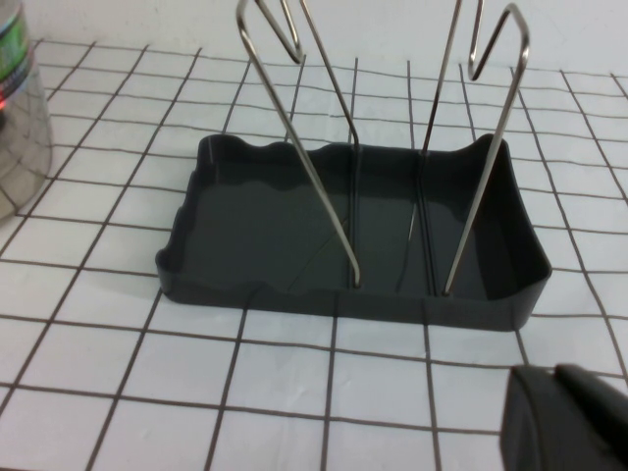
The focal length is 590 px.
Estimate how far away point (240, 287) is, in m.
0.30
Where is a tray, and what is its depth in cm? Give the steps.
Pixel: (246, 210)
Opposite edges: (181, 206), (536, 236)
Size in the image = √((536 - 181)² + (236 - 206)²) = 356 px
Real size ≈ 20.7 cm
Distance from the camera = focal length · real size / size in the image = 590 · 20.7 / 356 = 34.3 cm
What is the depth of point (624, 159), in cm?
45.0
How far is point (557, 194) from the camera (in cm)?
41.2
